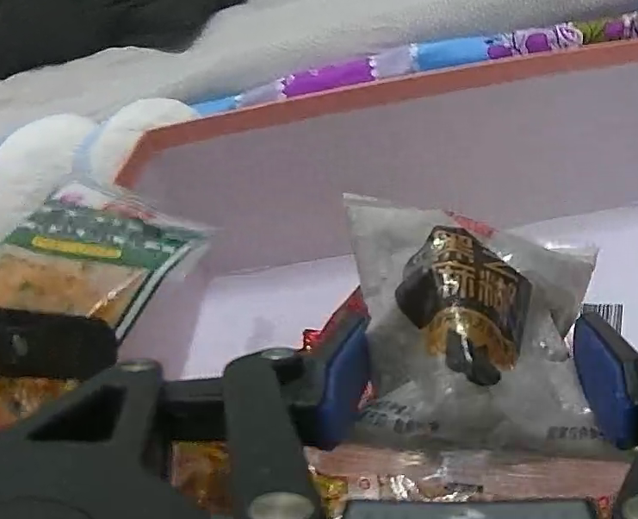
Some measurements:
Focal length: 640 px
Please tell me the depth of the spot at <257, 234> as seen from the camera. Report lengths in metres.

About 0.406 metres.

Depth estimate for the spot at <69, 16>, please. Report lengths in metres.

About 0.718 metres.

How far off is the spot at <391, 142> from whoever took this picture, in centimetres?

About 35.6 centimetres.

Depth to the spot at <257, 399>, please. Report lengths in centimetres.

About 8.9 centimetres.

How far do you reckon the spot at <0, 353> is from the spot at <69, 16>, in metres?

About 0.705 metres.

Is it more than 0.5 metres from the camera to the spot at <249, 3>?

Yes.

